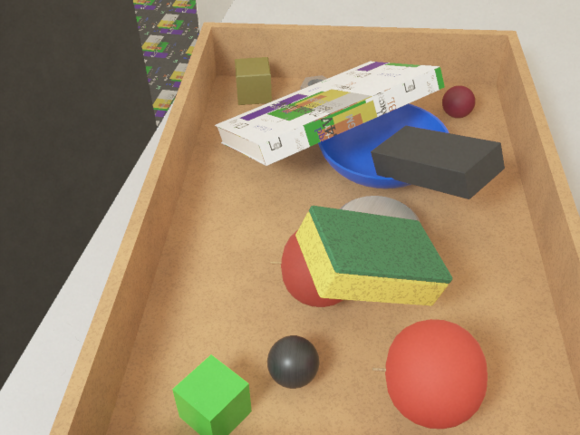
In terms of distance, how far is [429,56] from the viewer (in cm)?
84.9

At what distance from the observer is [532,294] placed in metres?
0.611

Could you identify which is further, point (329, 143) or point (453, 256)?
point (329, 143)

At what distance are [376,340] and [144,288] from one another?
0.215 metres

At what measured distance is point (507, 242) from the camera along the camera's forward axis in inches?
25.96

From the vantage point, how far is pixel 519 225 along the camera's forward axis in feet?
2.221

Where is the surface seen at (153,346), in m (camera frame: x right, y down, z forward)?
(-0.120, 0.113, 0.574)

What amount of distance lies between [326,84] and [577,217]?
333 mm

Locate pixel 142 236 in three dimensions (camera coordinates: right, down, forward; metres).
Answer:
(-0.132, 0.017, 0.587)

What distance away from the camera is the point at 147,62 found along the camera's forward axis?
253.1 cm

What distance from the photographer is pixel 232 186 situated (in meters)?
0.728

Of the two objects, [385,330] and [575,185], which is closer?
[385,330]

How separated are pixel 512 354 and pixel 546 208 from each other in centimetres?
15.8

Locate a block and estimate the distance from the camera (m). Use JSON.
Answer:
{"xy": [253, 81], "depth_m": 0.818}

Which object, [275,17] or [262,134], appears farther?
[275,17]

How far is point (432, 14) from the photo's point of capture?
3.347ft

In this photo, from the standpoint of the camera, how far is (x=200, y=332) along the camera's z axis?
584 mm

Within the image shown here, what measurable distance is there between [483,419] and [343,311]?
151 millimetres
